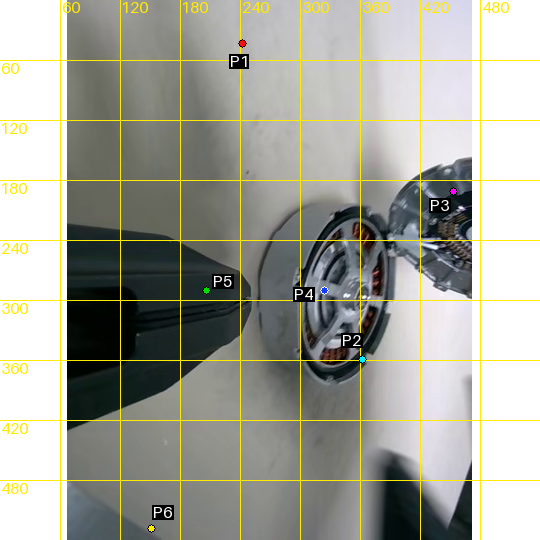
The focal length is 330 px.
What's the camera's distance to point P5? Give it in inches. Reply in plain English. I'd say 2.7 inches.
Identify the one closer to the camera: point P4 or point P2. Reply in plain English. That would be point P4.
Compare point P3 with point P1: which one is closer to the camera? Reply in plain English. That would be point P1.
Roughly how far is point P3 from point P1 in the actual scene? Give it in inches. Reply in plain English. I'd say 4.9 inches.
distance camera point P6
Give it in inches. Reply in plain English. About 5.5 inches from the camera.
